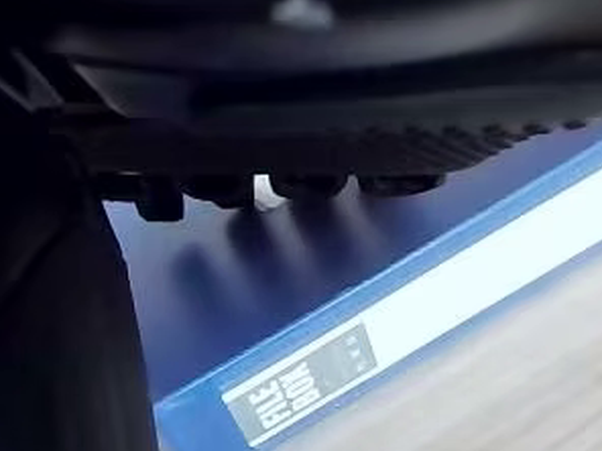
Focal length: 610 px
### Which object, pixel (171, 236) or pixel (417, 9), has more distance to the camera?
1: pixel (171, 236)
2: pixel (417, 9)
1: pixel (171, 236)

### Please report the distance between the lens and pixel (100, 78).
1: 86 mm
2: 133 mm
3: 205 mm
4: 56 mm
4: 56 mm

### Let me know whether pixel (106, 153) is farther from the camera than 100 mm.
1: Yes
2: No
2: No

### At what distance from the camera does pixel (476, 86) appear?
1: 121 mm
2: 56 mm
2: 56 mm

